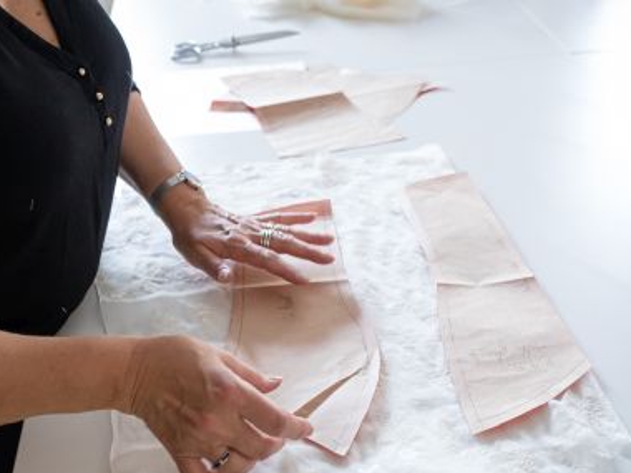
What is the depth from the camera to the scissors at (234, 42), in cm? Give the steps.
Edge pixels: (173, 50), (297, 34)
Physical size across the view ~ 20.4 cm
Apparent size = sqrt((297 - 173)**2 + (50 - 34)**2) = 125 px
Focal length ~ 660 px
Distance from the camera = focal length * physical size / apparent size = 660 * 20.4 / 125 = 107.7 cm
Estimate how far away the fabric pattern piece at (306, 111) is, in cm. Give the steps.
Edge pixels: (213, 100), (426, 91)
Physical size across the view ~ 31.0 cm
Apparent size = sqrt((426 - 213)**2 + (100 - 91)**2) = 213 px
Distance from the camera = focal length * physical size / apparent size = 660 * 31.0 / 213 = 96.1 cm
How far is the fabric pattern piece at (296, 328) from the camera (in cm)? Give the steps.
Edge pixels: (264, 211), (345, 455)
Physical size across the view ~ 23.9 cm
Apparent size = sqrt((345 - 264)**2 + (455 - 211)**2) = 257 px
Distance from the camera = focal length * physical size / apparent size = 660 * 23.9 / 257 = 61.4 cm
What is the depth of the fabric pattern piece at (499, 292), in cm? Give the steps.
Edge pixels: (421, 180), (537, 408)
Physical size across the view ~ 24.6 cm
Apparent size = sqrt((537 - 421)**2 + (408 - 180)**2) = 256 px
Distance from the camera = focal length * physical size / apparent size = 660 * 24.6 / 256 = 63.4 cm
